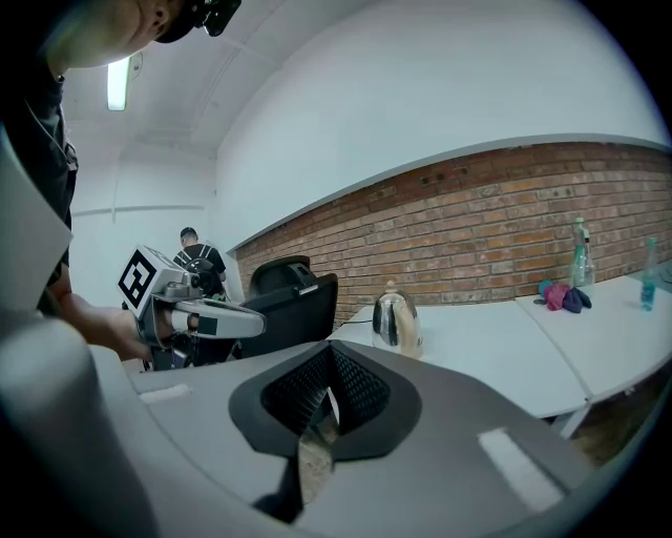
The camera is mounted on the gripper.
Euclidean point <412, 333>–point <414, 146> (inches): 29.5
depth to point <219, 166> (inches): 75.4
distance to point <257, 195> minus distance to point <337, 139> (inches): 20.4
depth of point <414, 146> (inches): 22.5
depth gap point <356, 259> vs point <412, 333> (inches): 23.5
camera depth of point <381, 226> (inches): 33.8
